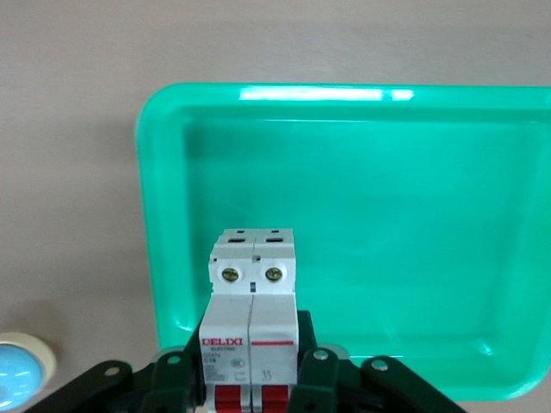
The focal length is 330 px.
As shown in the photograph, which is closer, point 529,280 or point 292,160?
point 292,160

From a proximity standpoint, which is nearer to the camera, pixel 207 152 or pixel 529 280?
pixel 207 152

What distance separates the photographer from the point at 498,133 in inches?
10.13

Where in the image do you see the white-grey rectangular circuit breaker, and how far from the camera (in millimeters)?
[251,323], 123 millimeters

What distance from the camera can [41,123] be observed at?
24.8cm

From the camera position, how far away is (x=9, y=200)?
0.869 feet

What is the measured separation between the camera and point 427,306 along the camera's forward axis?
300 mm

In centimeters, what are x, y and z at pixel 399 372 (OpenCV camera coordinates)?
(3.9, 5.2, 10.4)

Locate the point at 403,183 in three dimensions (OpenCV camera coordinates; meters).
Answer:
(0.101, -0.019, 0.267)

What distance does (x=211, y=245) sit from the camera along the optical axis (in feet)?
0.913

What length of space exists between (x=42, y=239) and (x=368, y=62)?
11.64 inches

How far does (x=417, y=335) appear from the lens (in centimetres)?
30.9

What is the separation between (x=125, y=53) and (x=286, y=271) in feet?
0.662

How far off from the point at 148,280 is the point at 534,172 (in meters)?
0.332

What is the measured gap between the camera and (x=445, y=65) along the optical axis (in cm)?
24.2

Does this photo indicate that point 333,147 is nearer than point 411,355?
Yes

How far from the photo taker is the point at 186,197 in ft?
0.869

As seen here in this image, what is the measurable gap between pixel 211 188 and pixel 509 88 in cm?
22.4
